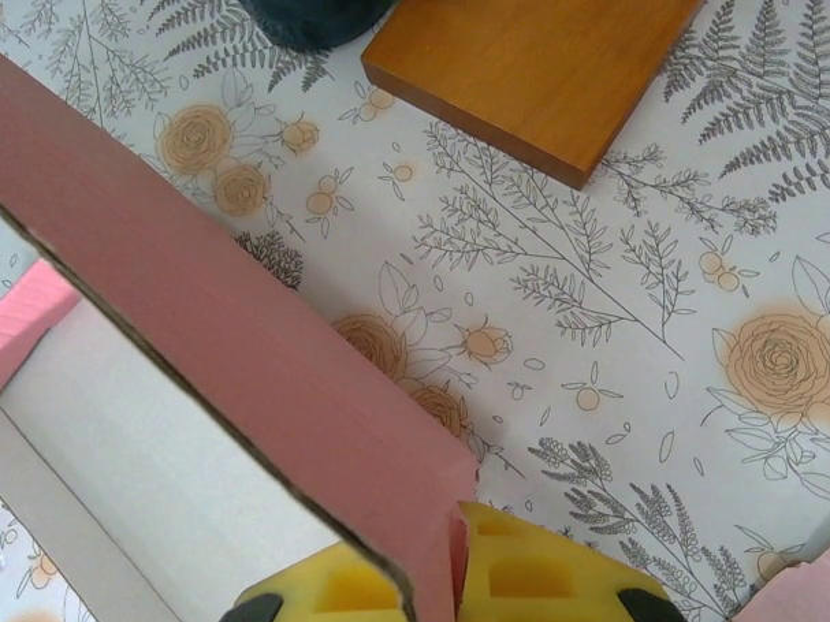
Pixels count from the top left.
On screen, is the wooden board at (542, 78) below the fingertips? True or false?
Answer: false
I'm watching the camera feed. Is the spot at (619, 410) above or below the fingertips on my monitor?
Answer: above
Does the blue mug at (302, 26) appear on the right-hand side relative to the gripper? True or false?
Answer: false
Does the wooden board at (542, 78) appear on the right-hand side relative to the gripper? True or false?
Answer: true
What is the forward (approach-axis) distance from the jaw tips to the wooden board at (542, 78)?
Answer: 7.4 inches
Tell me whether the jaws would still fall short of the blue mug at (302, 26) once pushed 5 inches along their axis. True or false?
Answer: true
